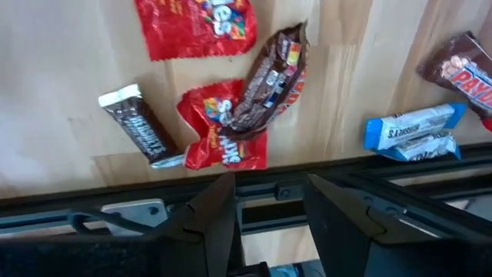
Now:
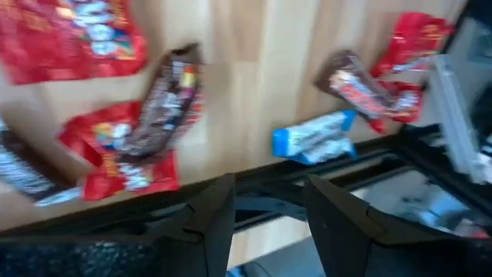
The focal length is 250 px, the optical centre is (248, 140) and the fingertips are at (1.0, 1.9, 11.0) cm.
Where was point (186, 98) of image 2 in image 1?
[288, 76]
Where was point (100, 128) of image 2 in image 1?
[209, 102]
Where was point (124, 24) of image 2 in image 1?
[240, 5]
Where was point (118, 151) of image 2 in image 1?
[222, 123]
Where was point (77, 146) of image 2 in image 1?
[190, 116]
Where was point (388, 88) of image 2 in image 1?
out of view
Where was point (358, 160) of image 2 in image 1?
[461, 165]
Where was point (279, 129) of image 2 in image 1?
[373, 119]
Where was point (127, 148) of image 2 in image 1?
[229, 122]
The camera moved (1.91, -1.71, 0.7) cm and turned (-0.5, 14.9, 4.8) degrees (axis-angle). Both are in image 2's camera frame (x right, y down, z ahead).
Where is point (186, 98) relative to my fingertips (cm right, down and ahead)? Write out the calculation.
Same point in image 1: (288, 76)
Lens distortion: small
With the camera's turn undone = (288, 76) rotated by (0.5, -14.9, -4.8) degrees = (217, 74)
Parallax in x = 217 - 186 = 31 px
Pixels from centre = 217 - 248 = -31 px
Depth = (focal length * move right - pixels from centre * move ahead) / parallax = (250 * 1.91 - (-31) * 0.7) / 31 = (477.5 - (-21.7)) / 31 = 499.2 / 31 = 16.1 cm
Right of the camera = (x - centre x) * depth / focal length = (186 - 248) * 16.1 / 250 = -4.0 cm
Down from the camera = (y - centre y) * depth / focal length = (98 - 140) * 16.1 / 250 = -2.7 cm
Offset = (right, down, depth) - fingertips = (-4.0, -2.7, 16.1) - (1.0, 1.9, 11.0) = (-5.0, -4.6, 5.1) cm
Would the fingertips close on that exact spot? no
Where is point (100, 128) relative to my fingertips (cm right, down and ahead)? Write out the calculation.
Same point in image 1: (209, 102)
Lens distortion: small
With the camera's turn undone = (209, 102) rotated by (0.5, -14.9, -4.8) degrees = (134, 103)
Parallax in x = 134 - 100 = 34 px
Pixels from centre = 134 - 248 = -114 px
Depth = (focal length * move right - pixels from centre * move ahead) / parallax = (250 * 1.91 - (-114) * 0.7) / 34 = (477.5 - (-79.8)) / 34 = 557.3 / 34 = 16.4 cm
Right of the camera = (x - centre x) * depth / focal length = (100 - 248) * 16.4 / 250 = -9.7 cm
Down from the camera = (y - centre y) * depth / focal length = (128 - 140) * 16.4 / 250 = -0.8 cm
Offset = (right, down, depth) - fingertips = (-9.7, -0.8, 16.4) - (1.0, 1.9, 11.0) = (-10.7, -2.7, 5.4) cm
Would the fingertips close on that exact spot? no
